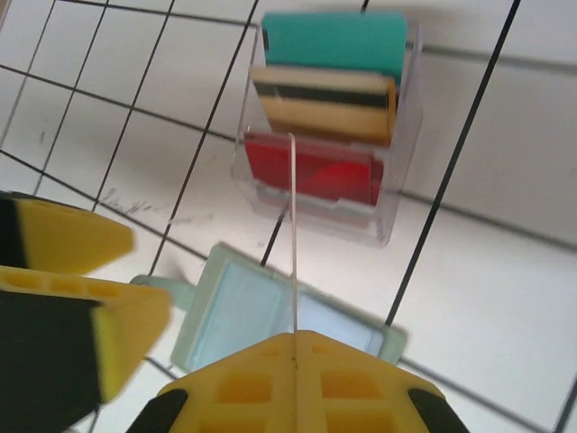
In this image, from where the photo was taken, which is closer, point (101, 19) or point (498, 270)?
point (498, 270)

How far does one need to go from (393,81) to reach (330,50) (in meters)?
0.042

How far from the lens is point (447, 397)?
21.0 centimetres

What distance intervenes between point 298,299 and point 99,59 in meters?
0.342

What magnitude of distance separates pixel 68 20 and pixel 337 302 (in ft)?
1.480

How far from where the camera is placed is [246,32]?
0.308m

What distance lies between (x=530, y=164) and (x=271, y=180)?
158 mm

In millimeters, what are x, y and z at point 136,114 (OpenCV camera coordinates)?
(-150, -105, 349)

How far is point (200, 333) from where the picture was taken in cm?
27.8

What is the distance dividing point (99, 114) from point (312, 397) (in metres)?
0.397

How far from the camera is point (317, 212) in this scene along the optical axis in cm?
23.9

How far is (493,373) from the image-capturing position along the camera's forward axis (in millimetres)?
202

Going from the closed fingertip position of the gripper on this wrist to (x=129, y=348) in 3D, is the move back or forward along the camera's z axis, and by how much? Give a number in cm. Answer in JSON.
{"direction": "forward", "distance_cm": 2.6}

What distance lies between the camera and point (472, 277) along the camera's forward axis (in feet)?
0.700

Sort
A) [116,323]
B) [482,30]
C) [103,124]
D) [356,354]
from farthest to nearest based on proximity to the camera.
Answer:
[103,124] → [482,30] → [116,323] → [356,354]

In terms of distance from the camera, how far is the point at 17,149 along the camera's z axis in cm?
42.3

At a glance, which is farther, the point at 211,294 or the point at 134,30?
the point at 134,30

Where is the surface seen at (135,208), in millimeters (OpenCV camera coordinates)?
(-143, -11, 332)

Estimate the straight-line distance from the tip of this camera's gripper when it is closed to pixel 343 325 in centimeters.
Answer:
15.0

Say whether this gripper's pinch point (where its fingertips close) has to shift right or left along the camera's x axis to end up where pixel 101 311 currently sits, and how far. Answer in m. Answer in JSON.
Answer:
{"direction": "left", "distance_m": 0.059}

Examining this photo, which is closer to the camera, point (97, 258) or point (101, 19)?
point (97, 258)

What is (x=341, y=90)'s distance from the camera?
201mm

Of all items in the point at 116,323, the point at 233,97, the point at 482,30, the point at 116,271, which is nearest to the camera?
the point at 116,323

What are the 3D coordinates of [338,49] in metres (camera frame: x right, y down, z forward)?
(0.029, -0.097, 0.202)

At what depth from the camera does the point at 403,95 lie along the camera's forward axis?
188 millimetres

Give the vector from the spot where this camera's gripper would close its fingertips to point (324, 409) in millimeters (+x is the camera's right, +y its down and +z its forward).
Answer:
(4, -4, -36)
